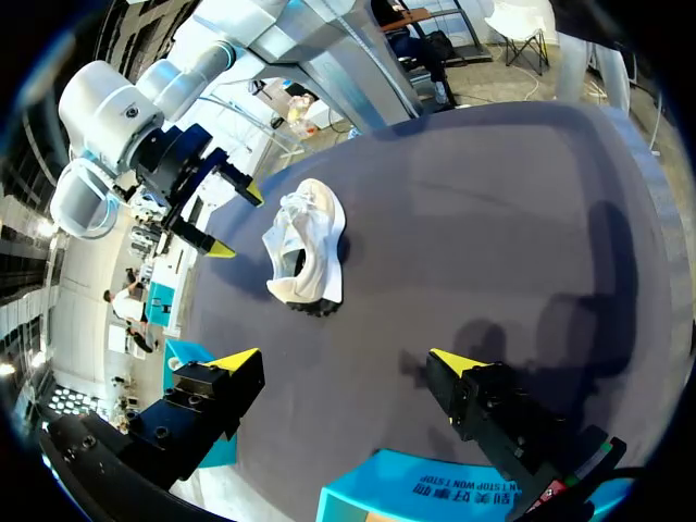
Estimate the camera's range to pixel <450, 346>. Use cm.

About 27 centimetres

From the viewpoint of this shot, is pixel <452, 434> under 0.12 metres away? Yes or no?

No

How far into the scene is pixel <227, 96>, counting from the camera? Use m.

About 2.30 metres

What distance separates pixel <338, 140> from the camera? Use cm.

About 191 centimetres

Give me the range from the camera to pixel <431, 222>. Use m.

About 0.34 metres

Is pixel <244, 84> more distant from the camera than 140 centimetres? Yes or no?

Yes

